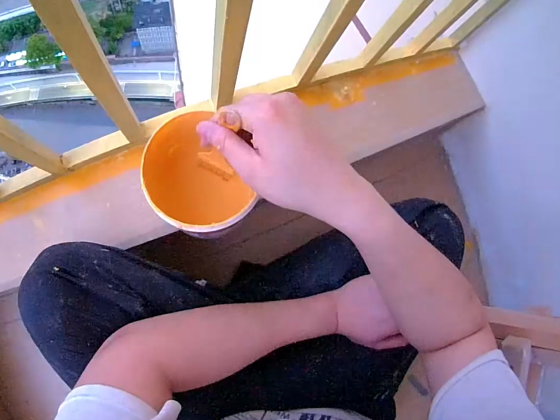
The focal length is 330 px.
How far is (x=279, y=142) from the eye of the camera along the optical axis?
0.227 metres

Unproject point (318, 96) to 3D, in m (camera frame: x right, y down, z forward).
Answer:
(0.060, -0.167, 0.461)

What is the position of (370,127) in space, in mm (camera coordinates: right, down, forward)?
(142, -123, 476)

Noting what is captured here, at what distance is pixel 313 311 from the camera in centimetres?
37.9

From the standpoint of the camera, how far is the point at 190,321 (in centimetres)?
30.7

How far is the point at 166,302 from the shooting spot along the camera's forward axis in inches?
13.32

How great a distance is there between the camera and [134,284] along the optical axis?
321mm

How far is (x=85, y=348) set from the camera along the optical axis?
0.878ft

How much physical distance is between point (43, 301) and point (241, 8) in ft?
1.084

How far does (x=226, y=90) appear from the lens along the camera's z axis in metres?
0.346

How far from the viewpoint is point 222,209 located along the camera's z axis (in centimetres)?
36.8

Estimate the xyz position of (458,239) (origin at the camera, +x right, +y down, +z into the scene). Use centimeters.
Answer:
(26.7, 4.8, 43.1)

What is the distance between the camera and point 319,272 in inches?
18.90
